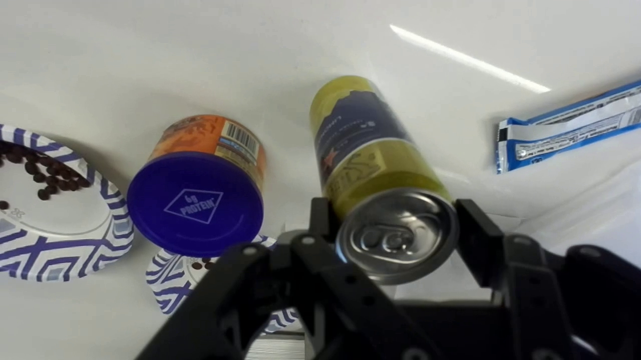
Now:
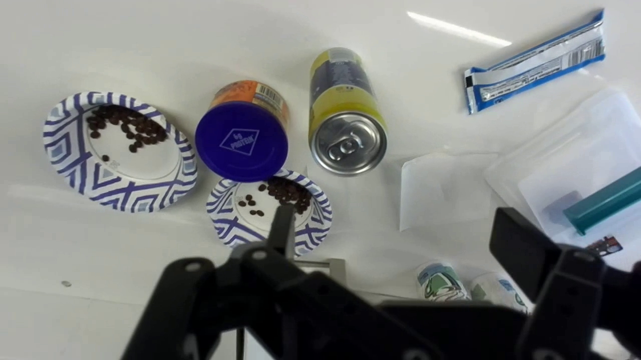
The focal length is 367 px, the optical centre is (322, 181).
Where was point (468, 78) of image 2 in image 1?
[503, 130]
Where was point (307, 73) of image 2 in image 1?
[295, 110]
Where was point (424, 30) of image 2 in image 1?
[456, 66]
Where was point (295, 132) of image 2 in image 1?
[275, 182]
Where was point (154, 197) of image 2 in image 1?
[72, 261]
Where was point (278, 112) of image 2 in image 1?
[252, 166]
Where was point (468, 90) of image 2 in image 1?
[500, 144]
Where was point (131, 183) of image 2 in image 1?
[41, 238]
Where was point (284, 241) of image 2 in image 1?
on the gripper
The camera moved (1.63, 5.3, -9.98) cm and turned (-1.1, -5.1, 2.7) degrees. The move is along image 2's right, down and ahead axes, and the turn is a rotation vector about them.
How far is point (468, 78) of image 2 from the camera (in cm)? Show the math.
In image 1: (503, 130)
Lens distortion: small
With the camera's turn undone = (503, 130) rotated by (1.1, 5.1, -2.7) degrees = (543, 110)
Parallax in x = 543 - 468 = 75 px
Pixels from centre = 543 - 322 = 221 px
Depth = (focal length * move right - pixels from centre * move ahead) / parallax = (367 * 1.63 - 221 * (-9.98)) / 75 = (598.21 - (-2205.58)) / 75 = 2803.79 / 75 = 37.4 cm
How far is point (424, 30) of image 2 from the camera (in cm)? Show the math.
In image 1: (456, 66)
Lens distortion: small
With the camera's turn undone = (456, 66) rotated by (1.1, 5.1, -2.7) degrees = (489, 46)
Parallax in x = 489 - 424 = 65 px
Pixels from centre = 489 - 322 = 167 px
Depth = (focal length * move right - pixels from centre * move ahead) / parallax = (367 * 1.63 - 167 * (-9.98)) / 65 = (598.21 - (-1666.66)) / 65 = 2264.87 / 65 = 34.8 cm
